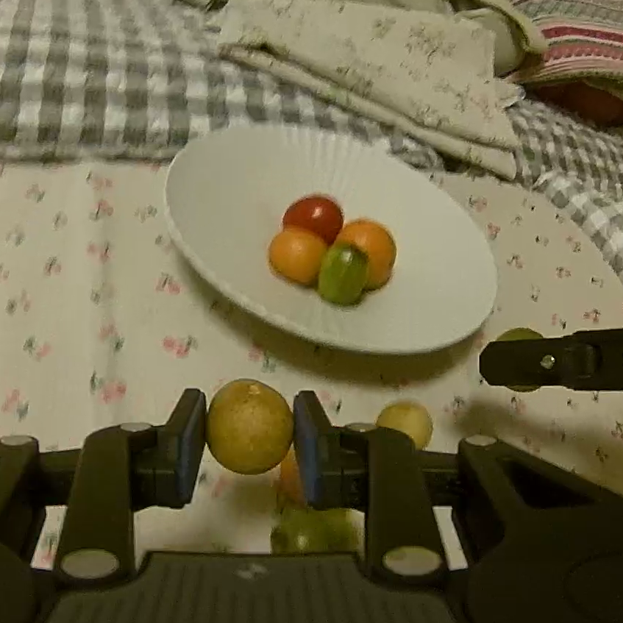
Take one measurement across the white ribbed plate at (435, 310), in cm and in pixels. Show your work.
Actual size ~ 20.8 cm
Opposite edges: (167, 175), (493, 304)
Size in the image = sqrt((493 - 167)**2 + (304 - 175)**2) = 351 px
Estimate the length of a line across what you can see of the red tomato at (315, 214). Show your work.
Actual size ~ 3.4 cm
Opposite edges: (291, 205), (342, 225)
Size in the image = sqrt((342 - 291)**2 + (225 - 205)**2) = 55 px
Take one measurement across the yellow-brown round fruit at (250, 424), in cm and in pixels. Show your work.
Actual size ~ 2.7 cm
Opposite edges: (250, 379), (250, 475)
Size in the image = 475 - 379 = 96 px
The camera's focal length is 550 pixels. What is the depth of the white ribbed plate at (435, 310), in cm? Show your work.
Depth = focal length * actual size / size in the image = 550 * 20.8 / 351 = 32.6 cm
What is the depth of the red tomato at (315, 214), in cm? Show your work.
Depth = focal length * actual size / size in the image = 550 * 3.4 / 55 = 34.0 cm
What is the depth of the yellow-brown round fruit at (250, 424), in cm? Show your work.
Depth = focal length * actual size / size in the image = 550 * 2.7 / 96 = 15.5 cm
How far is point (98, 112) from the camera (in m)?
0.37
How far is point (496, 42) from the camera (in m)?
0.56
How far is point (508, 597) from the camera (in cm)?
5.0
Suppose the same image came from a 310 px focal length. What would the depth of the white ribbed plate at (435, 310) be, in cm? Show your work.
Depth = focal length * actual size / size in the image = 310 * 20.8 / 351 = 18.4 cm
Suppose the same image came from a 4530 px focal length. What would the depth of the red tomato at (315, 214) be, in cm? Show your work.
Depth = focal length * actual size / size in the image = 4530 * 3.4 / 55 = 280.0 cm
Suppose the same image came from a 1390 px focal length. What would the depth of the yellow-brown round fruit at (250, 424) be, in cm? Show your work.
Depth = focal length * actual size / size in the image = 1390 * 2.7 / 96 = 39.1 cm
